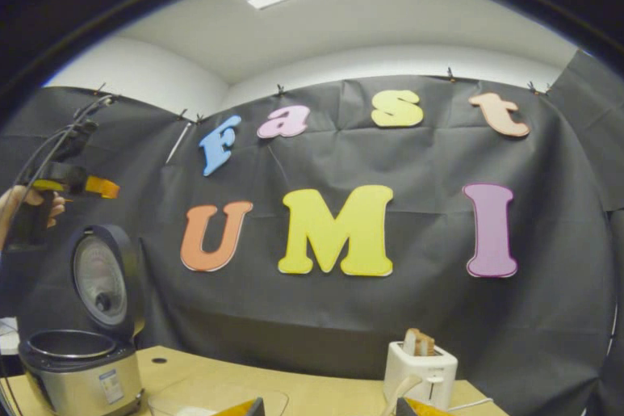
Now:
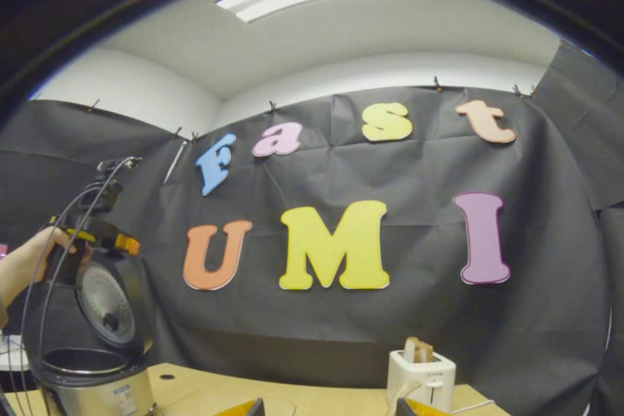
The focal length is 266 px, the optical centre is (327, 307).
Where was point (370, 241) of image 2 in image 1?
[375, 227]
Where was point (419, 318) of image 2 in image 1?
[421, 309]
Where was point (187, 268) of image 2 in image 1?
[185, 248]
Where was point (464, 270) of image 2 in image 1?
[470, 262]
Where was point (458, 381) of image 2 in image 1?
[458, 377]
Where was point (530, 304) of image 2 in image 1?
[535, 301]
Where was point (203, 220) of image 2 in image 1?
[204, 201]
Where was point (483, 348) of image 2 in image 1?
[485, 344]
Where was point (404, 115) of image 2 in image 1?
[416, 102]
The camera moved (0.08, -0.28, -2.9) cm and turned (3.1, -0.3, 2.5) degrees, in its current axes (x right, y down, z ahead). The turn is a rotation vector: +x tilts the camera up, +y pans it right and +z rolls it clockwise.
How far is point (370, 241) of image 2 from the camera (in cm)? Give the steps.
In image 1: (375, 227)
Lens distortion: too large to triangulate
Depth by eye ≈ 77.7 cm
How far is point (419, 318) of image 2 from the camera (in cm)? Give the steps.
In image 1: (421, 309)
Lens distortion: small
Corrected for the turn = (421, 309) rotated by (-3.1, 0.3, -2.5) degrees = (423, 319)
Disparity in x = 423 − 419 = 4 px, too small to triangulate
Depth by eye ≈ 73.5 cm
